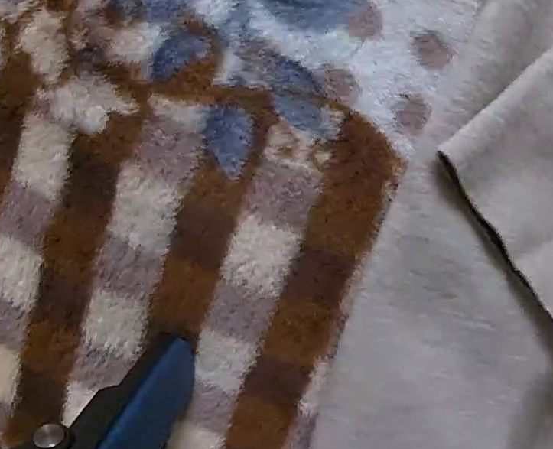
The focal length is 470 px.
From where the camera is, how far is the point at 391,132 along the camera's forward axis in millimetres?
107

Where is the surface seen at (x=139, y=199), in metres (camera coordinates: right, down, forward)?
(-0.032, -0.006, 0.107)

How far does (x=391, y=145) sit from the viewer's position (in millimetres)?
107

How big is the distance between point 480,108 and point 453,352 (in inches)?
2.46

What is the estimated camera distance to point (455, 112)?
0.346 ft

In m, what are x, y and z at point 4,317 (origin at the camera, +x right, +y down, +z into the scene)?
(-0.074, 0.025, 0.108)

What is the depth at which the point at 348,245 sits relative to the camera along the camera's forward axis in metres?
0.11

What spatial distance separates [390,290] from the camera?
0.11m

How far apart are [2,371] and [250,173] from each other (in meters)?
0.09

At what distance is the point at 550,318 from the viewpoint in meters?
0.11

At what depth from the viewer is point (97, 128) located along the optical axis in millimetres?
105

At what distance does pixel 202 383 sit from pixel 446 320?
6.3 cm

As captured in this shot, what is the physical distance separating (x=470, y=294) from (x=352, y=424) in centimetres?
4.5

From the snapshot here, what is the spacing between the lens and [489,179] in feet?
0.34

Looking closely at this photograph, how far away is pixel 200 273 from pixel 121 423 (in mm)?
40

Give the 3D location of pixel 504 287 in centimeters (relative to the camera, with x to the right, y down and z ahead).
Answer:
(5.7, 1.7, 10.8)

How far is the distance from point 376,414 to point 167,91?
0.09 meters

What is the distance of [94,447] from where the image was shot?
0.242ft
